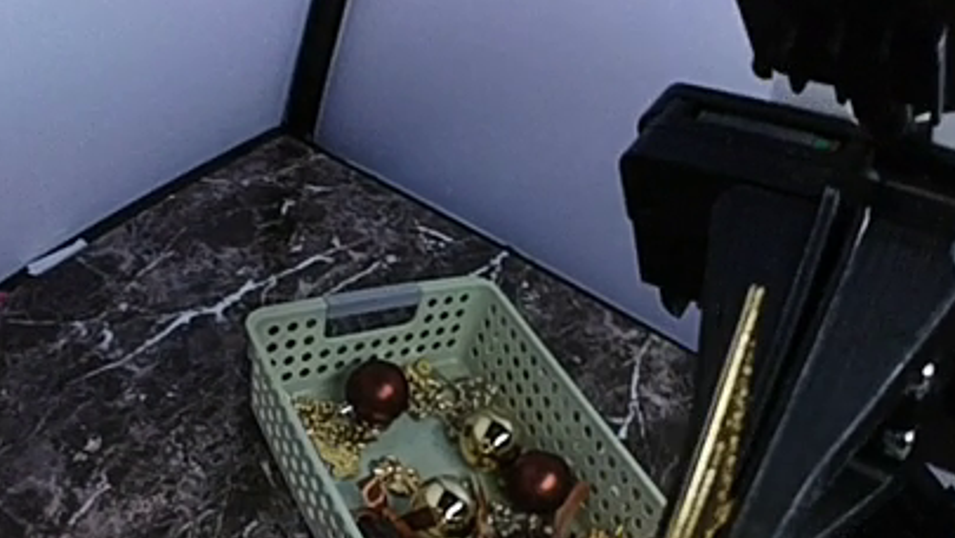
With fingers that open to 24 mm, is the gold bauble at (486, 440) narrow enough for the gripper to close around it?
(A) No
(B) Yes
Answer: (A)
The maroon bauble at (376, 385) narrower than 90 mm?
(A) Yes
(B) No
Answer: (A)
